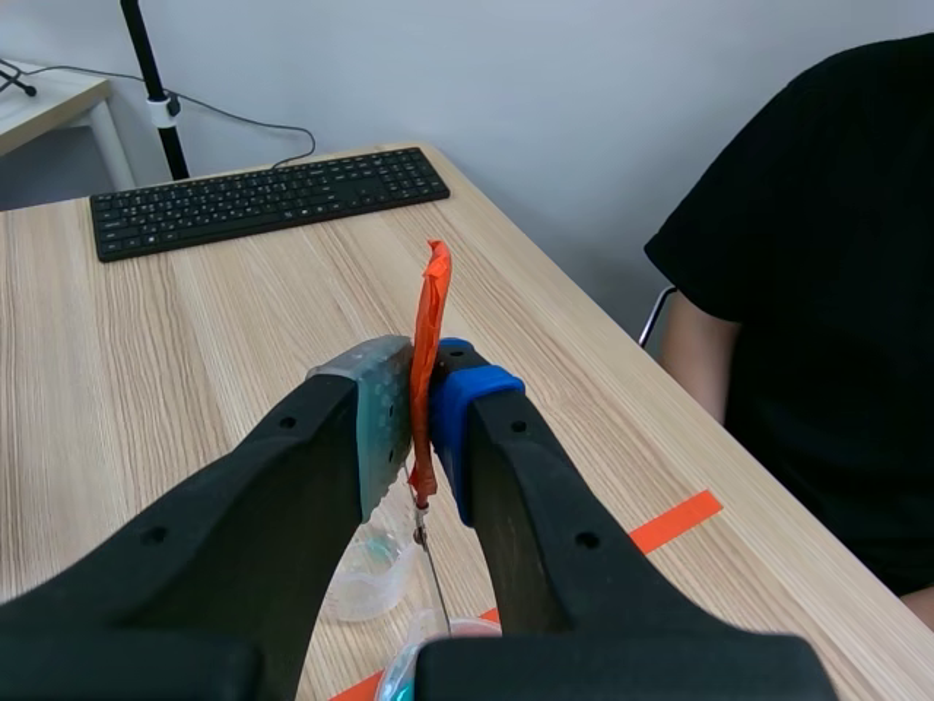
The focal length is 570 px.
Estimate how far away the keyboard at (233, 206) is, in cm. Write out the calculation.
True span: about 41.5 cm
Endpoints: (93, 230), (437, 172)
Span in pixels = sqrt((437 - 93)^2 + (230 - 172)^2) = 349 px
Depth = focal length * true span / span in pixels = 570 * 41.5 / 349 = 67.8 cm
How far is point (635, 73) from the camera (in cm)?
74.9
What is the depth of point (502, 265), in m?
0.67
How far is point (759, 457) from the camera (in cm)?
65.4
